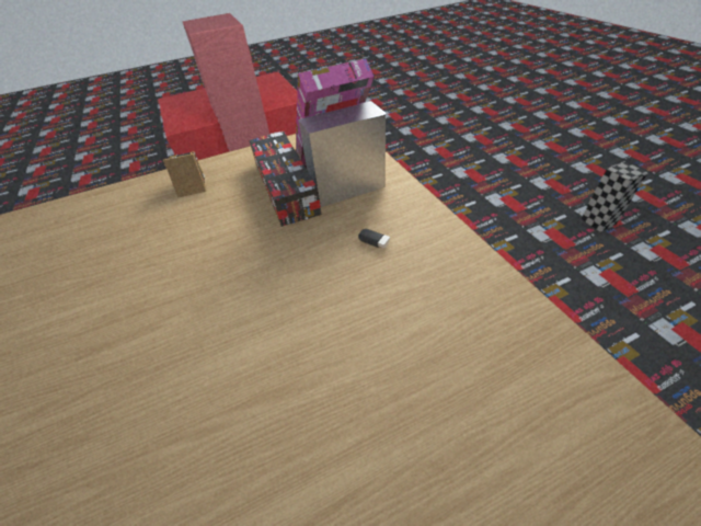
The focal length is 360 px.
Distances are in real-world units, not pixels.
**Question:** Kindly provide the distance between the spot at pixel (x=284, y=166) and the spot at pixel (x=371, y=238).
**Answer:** 232 mm

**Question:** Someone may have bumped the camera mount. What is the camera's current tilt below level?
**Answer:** 46°

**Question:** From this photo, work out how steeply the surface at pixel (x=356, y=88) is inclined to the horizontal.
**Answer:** 56°

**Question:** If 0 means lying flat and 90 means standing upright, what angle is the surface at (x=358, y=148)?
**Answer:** 90°

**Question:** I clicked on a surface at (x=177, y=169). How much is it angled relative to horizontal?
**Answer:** 69°

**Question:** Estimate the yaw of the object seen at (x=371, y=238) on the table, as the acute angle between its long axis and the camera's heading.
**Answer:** 54°

